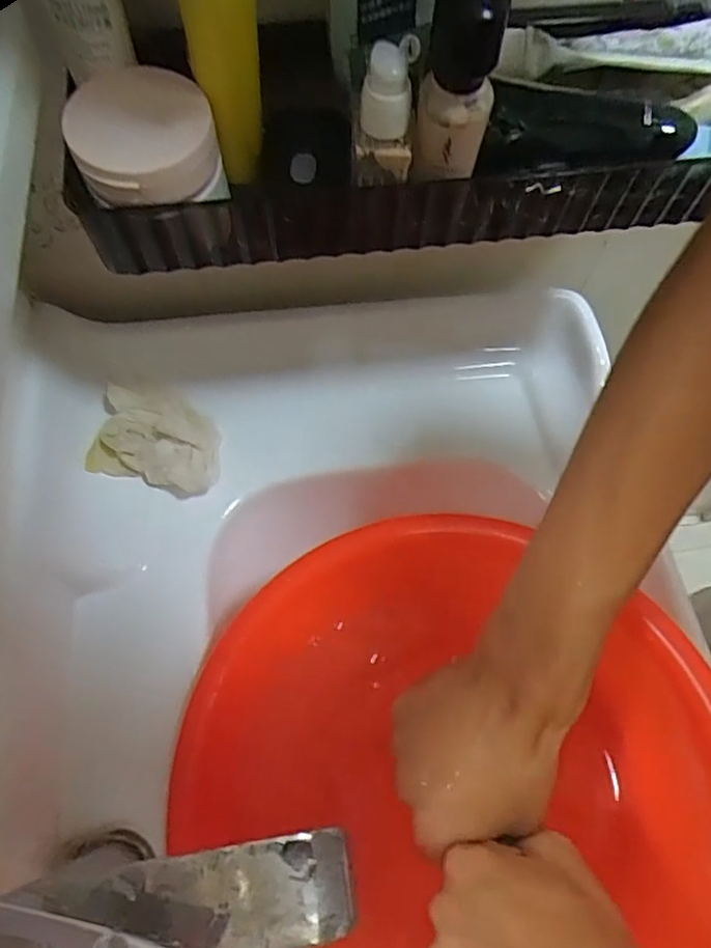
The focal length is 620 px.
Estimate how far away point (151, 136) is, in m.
0.288
